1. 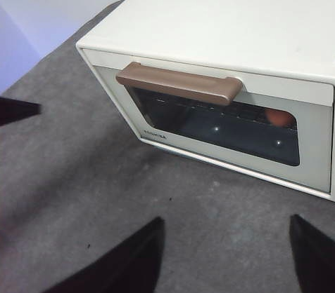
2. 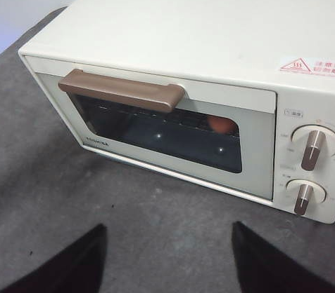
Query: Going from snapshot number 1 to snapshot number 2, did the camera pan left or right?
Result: right
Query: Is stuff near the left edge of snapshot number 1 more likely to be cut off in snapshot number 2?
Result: yes
